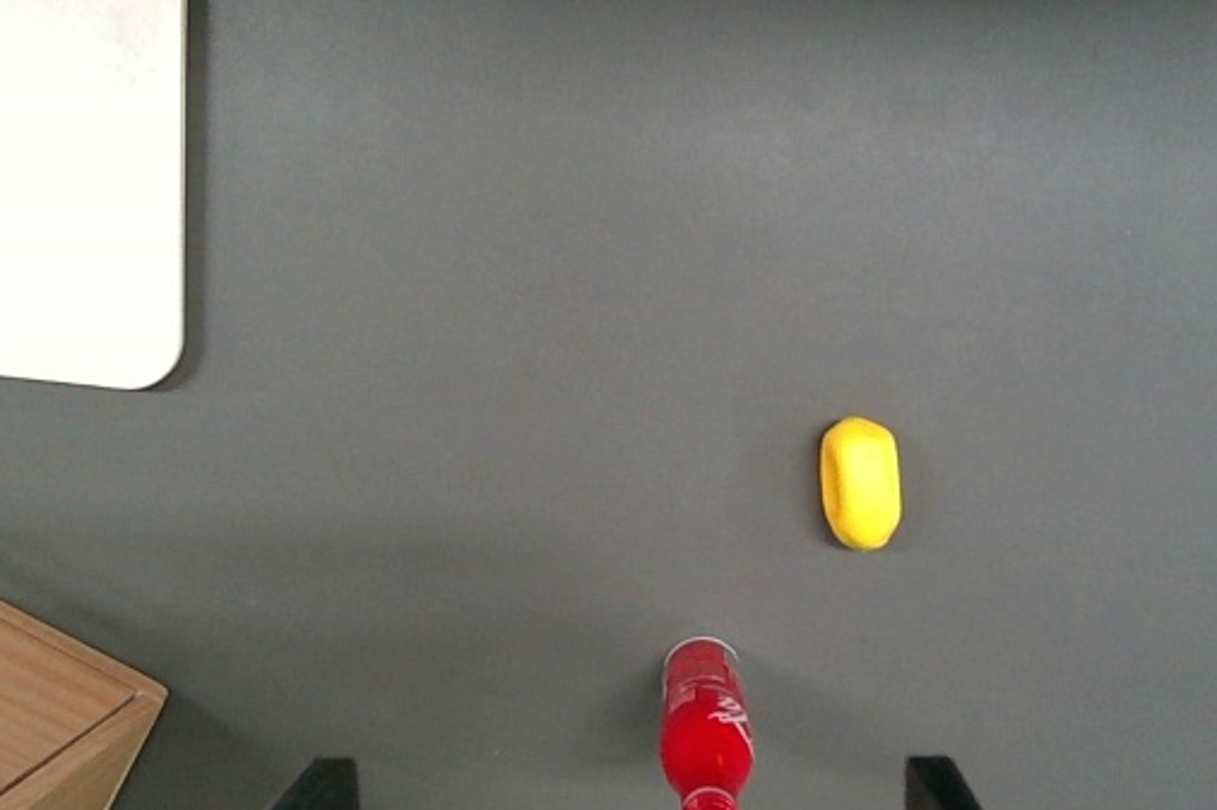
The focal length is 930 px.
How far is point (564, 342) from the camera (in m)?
0.580
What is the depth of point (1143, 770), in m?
0.644
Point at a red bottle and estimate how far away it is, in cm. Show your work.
Pixel: (708, 746)
Edges: (662, 748), (751, 748)
Apparent span = 751 - 662 = 89 px
True span ≈ 4.8 cm
Distance from the camera = focal length · true span / apparent span = 930 · 4.8 / 89 = 50.2 cm
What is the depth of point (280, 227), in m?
0.563
